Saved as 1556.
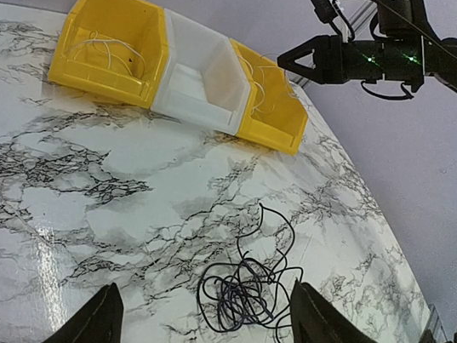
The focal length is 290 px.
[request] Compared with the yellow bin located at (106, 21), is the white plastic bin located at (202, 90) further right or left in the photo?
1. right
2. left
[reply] 1. right
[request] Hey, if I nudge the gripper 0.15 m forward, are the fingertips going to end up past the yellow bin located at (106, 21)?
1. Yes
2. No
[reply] 2. No
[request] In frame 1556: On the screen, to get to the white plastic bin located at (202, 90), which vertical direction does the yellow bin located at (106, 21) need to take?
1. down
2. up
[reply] 1. down
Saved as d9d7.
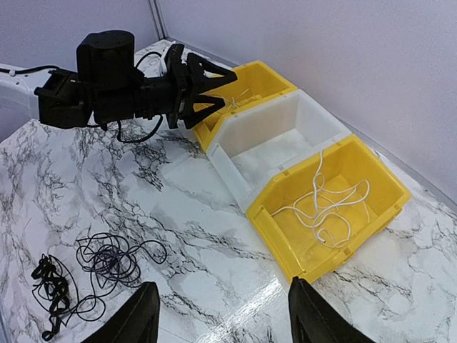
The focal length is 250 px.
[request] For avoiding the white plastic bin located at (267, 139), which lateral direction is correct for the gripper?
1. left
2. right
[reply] 1. left
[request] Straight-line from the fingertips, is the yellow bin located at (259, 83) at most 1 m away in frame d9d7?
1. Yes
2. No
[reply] 1. Yes
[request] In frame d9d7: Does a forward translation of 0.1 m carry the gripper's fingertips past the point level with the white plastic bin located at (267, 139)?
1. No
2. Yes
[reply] 1. No
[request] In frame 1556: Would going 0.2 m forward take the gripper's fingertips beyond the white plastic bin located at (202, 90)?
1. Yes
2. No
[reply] 2. No
